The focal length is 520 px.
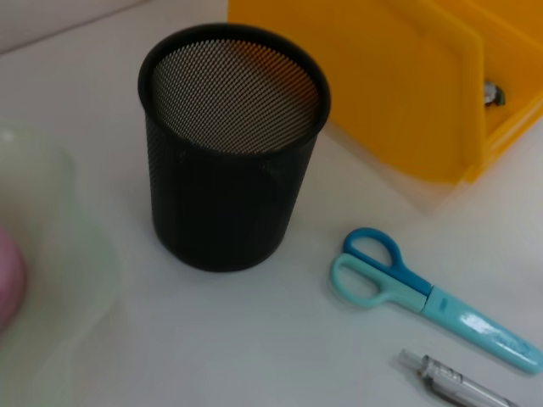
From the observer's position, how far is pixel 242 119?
10.88 inches

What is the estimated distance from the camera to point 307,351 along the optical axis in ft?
0.87

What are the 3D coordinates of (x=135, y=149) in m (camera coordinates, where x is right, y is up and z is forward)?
(-0.081, 0.035, 0.323)

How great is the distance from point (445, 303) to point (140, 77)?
7.72 inches

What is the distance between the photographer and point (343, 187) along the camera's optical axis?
33.1 cm

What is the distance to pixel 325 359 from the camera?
0.868 ft

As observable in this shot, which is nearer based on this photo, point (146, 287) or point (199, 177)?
point (199, 177)

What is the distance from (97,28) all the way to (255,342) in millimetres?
258

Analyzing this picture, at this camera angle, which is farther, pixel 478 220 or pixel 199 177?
pixel 478 220

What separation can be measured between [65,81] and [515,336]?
314mm

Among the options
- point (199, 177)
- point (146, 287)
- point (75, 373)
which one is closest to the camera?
point (199, 177)

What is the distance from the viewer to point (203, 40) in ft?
0.80

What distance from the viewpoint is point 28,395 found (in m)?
0.23

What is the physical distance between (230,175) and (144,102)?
4.6 cm

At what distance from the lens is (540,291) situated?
308mm

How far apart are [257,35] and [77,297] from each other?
158mm

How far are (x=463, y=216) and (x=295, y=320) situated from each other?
136 millimetres

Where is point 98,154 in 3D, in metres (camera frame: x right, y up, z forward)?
(-0.102, 0.031, 0.317)

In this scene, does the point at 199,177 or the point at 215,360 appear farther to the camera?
the point at 215,360

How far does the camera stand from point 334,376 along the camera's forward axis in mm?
260

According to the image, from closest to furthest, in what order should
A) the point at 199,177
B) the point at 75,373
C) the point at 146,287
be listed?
1. the point at 199,177
2. the point at 75,373
3. the point at 146,287

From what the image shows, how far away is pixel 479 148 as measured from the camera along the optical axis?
26.5 cm

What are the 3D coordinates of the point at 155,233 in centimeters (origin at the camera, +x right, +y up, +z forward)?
(-6.2, -1.6, 29.2)
